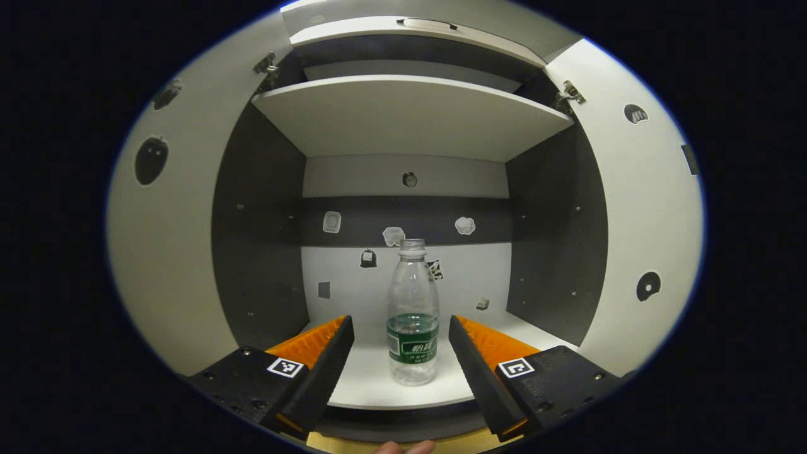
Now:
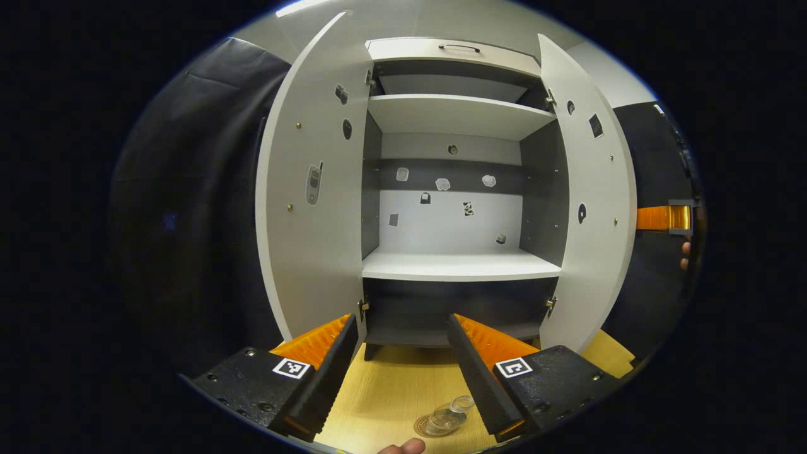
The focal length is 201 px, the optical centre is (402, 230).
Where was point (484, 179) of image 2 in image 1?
[458, 224]
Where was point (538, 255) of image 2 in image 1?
[537, 324]
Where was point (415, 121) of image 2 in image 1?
[348, 134]
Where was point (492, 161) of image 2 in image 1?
[468, 194]
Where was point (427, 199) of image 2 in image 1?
[371, 260]
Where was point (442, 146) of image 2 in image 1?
[393, 175]
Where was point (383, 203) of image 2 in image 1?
[306, 267]
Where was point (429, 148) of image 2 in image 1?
[372, 178]
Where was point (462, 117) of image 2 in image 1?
[425, 124]
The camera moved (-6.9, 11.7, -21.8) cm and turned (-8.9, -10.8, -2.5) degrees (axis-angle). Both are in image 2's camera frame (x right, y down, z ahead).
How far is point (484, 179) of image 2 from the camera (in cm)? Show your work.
Same point in image 1: (458, 224)
Lens distortion: too large to triangulate
Estimated depth ≈ 61.8 cm
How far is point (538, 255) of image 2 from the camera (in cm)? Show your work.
Same point in image 1: (537, 324)
Lens distortion: too large to triangulate
Estimated depth ≈ 50.1 cm
